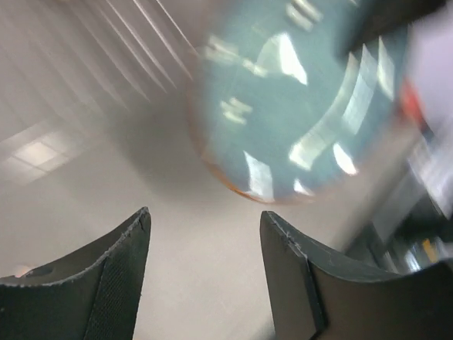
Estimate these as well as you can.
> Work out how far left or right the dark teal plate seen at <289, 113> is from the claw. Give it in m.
Should be 0.068 meters to the right.
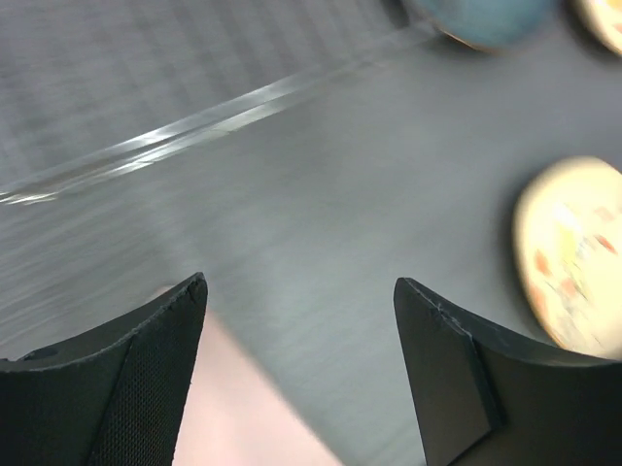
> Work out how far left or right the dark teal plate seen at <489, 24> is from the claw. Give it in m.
Should be 0.197 meters to the right.
